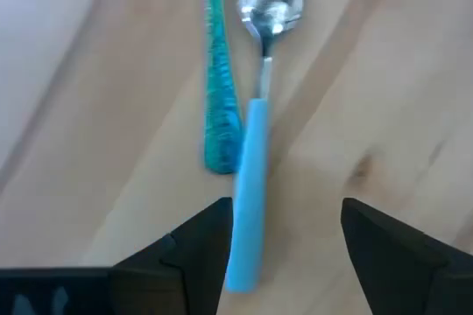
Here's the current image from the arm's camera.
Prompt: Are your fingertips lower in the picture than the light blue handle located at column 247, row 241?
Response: no

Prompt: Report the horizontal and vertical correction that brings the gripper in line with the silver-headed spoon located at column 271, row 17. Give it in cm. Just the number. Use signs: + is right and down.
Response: [-0.6, -7.3]

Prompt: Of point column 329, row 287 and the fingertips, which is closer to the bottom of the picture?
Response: point column 329, row 287

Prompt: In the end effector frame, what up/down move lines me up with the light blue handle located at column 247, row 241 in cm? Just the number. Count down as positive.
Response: 2.5

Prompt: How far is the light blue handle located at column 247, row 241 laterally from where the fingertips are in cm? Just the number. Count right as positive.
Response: -1.7

